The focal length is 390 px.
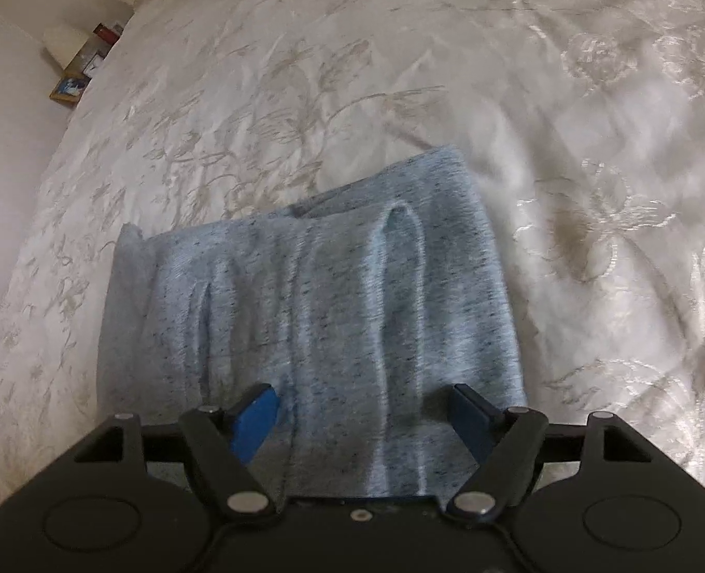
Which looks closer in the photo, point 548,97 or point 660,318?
point 660,318

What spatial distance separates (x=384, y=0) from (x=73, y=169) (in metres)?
0.694

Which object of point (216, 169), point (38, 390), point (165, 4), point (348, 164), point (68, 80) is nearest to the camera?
point (348, 164)

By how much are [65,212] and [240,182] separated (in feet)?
1.711

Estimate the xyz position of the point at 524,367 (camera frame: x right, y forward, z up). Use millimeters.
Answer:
(71, 147, -33)

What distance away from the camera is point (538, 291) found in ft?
0.521

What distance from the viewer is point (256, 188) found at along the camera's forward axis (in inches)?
10.79

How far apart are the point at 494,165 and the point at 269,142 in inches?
7.17

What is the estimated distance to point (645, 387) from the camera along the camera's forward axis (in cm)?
12.3

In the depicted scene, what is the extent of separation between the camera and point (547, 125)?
0.184 m

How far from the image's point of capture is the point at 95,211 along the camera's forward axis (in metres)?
0.459

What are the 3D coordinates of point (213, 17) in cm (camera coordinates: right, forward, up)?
(-24.8, 52.9, 47.8)

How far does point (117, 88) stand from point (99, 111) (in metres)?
0.072

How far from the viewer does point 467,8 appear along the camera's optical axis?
0.248m

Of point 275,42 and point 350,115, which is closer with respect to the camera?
point 350,115

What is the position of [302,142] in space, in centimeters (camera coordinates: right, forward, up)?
(-3.7, 26.9, 10.6)

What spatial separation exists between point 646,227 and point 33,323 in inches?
30.74

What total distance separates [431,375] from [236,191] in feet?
0.710

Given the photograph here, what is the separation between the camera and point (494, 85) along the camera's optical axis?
0.684 feet

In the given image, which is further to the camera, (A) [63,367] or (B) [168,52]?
(B) [168,52]

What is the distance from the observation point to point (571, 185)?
168mm

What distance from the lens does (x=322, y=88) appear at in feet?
0.942

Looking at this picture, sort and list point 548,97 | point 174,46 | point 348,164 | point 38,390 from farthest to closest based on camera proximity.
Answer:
point 174,46
point 38,390
point 348,164
point 548,97
